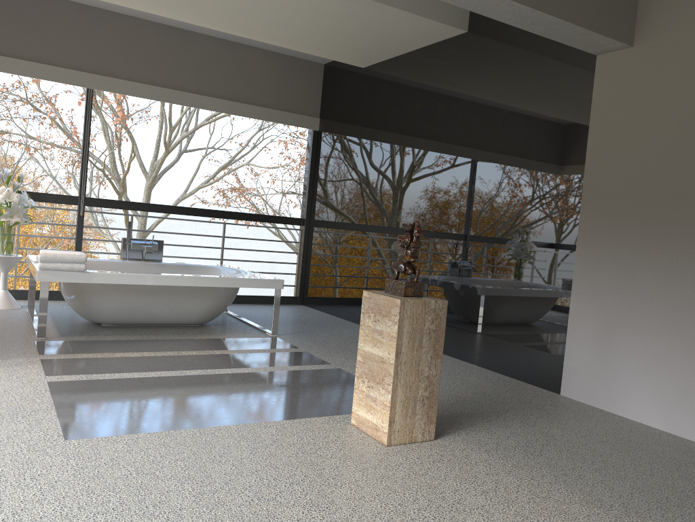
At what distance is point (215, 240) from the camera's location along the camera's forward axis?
338 inches

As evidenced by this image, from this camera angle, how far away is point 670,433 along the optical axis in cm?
347

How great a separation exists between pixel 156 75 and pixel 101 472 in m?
5.11

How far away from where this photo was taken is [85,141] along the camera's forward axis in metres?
6.15

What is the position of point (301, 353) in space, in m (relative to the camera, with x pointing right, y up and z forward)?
(-0.36, -0.77, 4.72)

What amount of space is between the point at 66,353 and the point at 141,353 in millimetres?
480

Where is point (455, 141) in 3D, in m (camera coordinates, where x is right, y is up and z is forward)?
(0.94, 0.99, 5.24)

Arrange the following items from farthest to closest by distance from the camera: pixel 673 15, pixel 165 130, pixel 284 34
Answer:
pixel 165 130, pixel 284 34, pixel 673 15

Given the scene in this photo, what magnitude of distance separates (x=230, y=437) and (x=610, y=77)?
3.24 m

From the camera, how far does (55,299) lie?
615cm

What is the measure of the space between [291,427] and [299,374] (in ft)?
3.47

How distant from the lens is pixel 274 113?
7147 millimetres

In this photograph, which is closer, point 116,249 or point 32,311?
point 32,311

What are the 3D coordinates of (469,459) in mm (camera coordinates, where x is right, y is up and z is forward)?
(560, -937, 2767)

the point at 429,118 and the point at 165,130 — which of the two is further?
the point at 165,130

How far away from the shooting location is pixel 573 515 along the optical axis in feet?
7.47

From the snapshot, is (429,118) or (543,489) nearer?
(543,489)

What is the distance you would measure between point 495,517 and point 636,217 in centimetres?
230

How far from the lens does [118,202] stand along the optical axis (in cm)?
638

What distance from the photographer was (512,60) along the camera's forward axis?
471 centimetres

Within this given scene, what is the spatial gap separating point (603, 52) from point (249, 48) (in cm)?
422

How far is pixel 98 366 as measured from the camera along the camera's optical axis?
3776 millimetres

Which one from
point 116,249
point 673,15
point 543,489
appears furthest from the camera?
point 116,249
